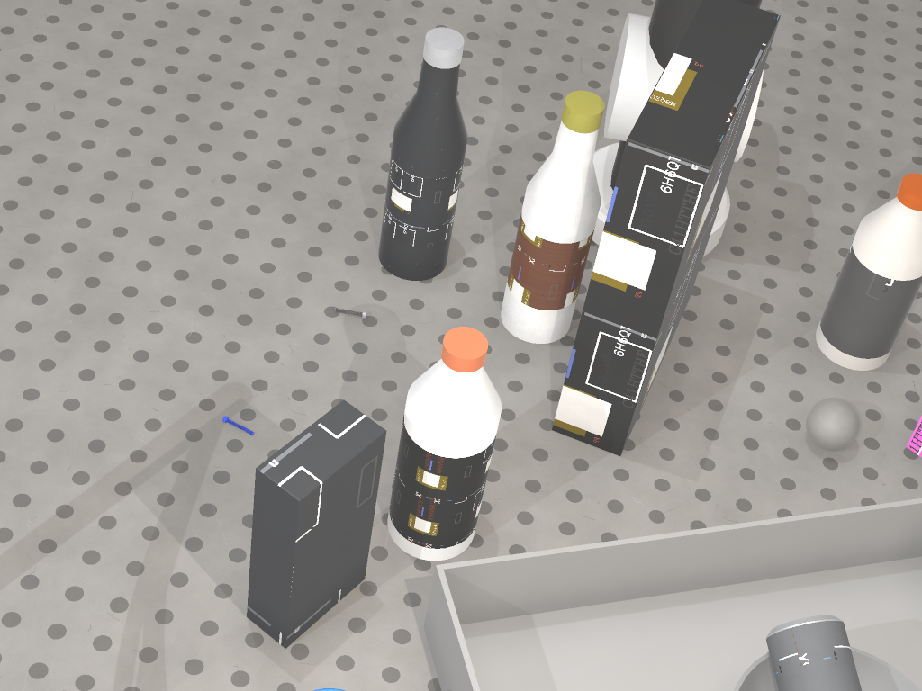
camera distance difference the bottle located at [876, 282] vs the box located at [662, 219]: 20 cm
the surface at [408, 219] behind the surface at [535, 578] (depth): 21 cm
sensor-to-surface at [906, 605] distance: 124 cm
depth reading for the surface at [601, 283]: 120 cm
